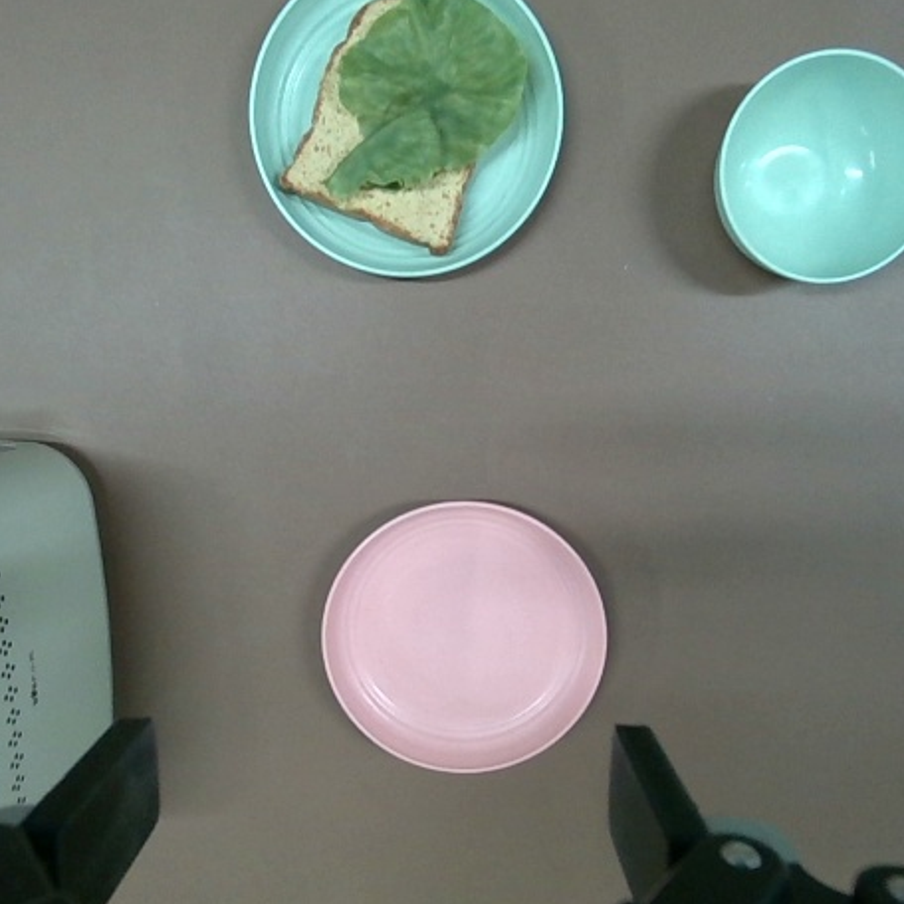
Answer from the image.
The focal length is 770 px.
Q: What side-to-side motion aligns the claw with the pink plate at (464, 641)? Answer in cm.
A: Estimate: 3.2 cm right.
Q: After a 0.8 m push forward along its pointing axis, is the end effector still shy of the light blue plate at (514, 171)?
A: No.
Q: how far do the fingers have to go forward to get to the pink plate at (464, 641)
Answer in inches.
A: About 15.2 in.
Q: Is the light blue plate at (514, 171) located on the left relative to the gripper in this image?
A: No.
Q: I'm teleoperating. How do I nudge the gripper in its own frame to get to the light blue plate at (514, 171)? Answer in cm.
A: It's 6.2 cm right, 23.0 cm up and 35.6 cm forward in the gripper's frame.
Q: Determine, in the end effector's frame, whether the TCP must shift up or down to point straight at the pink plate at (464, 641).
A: In the end effector's frame, the vertical direction toward the pink plate at (464, 641) is down.
